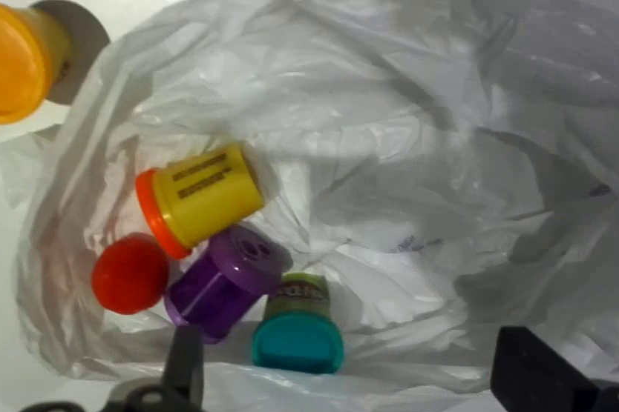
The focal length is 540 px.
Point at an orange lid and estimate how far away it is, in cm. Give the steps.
Location: (171, 245)
Endpoints: (142, 172), (178, 259)
Apparent size = √((178 - 142)² + (259 - 172)²) = 94 px
Actual size ≈ 4.8 cm
Depth = focal length × actual size / apparent size = 540 × 4.8 / 94 = 27.6 cm
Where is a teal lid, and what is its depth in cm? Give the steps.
Location: (296, 339)
Endpoints: (254, 335), (343, 346)
Apparent size = √((343 - 254)² + (346 - 335)²) = 90 px
Actual size ≈ 4.8 cm
Depth = focal length × actual size / apparent size = 540 × 4.8 / 90 = 28.8 cm
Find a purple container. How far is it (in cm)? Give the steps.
Location: (234, 275)
Endpoints: (196, 261), (251, 306)
Apparent size = √((251 - 196)² + (306 - 261)²) = 71 px
Actual size ≈ 4.0 cm
Depth = focal length × actual size / apparent size = 540 × 4.0 / 71 = 30.4 cm
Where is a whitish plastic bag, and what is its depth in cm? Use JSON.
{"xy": [508, 132], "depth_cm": 26.2}
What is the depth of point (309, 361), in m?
0.300
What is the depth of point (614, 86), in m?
0.230
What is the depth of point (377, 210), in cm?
30.2
